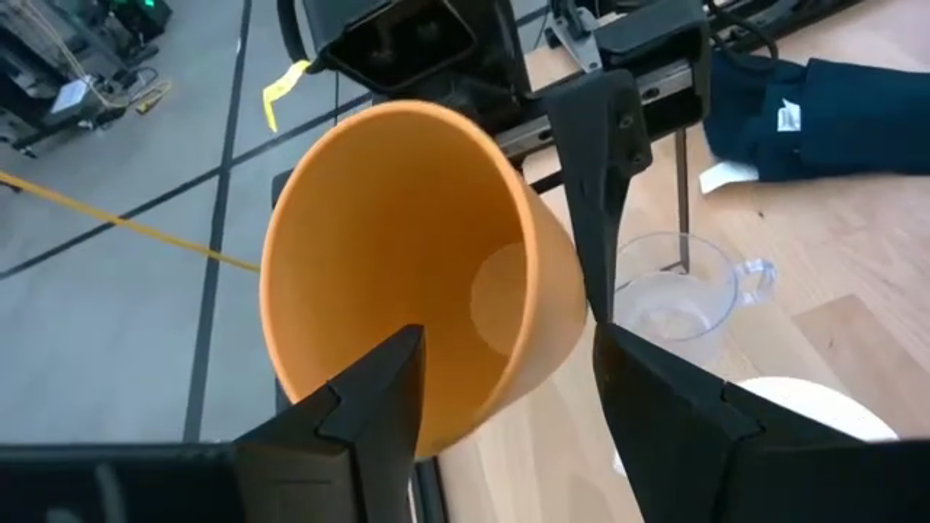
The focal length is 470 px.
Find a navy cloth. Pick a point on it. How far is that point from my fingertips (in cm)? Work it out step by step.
Where the fingertips would meet: at (512, 348), depth ≈ 11.0 cm
Navy cloth: at (863, 135), depth ≈ 38.3 cm
Ahead = object depth - fingertip depth = 38.3 - 11.0 = 27.3 cm
Right of the fingertips ≈ 31.5 cm
Down from the fingertips ≈ -12.6 cm
Total distance = √(ahead² + right² + down²) = √(27.3² + 31.5² + (-12.6)²) = 43.5 cm
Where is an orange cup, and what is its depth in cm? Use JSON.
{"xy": [417, 238], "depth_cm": 15.1}
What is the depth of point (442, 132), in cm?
10.9
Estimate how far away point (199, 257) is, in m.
2.187
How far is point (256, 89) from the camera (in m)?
2.879
